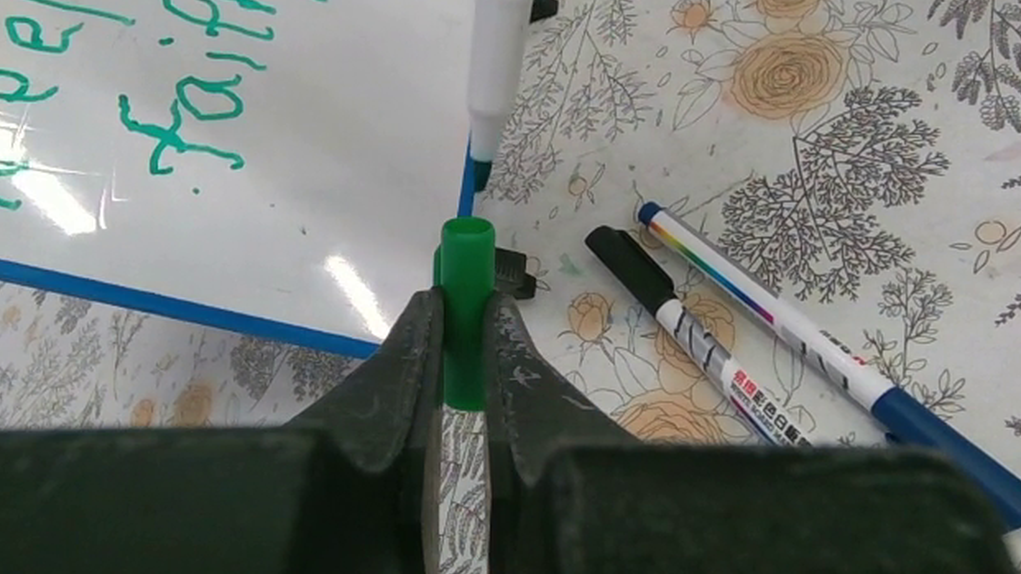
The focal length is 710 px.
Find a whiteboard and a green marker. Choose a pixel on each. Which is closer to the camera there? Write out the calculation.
Whiteboard: pixel (153, 134), depth: about 25.9 cm
Green marker: pixel (462, 273), depth: about 14.0 cm
Depths: 14.0 < 25.9
Answer: green marker
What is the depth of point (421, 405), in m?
0.087
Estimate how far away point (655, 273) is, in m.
0.245
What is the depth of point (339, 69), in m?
0.296
